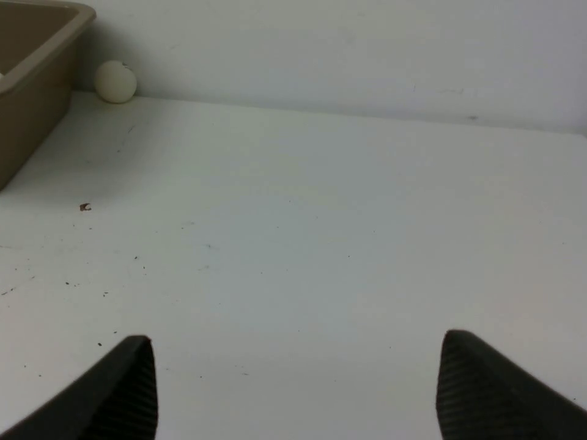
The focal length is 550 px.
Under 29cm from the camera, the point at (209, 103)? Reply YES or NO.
NO
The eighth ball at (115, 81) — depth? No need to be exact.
55cm
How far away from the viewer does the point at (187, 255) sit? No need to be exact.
37cm
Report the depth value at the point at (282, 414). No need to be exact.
28cm
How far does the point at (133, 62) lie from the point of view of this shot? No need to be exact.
57cm
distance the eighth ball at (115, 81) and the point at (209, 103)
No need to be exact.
10cm
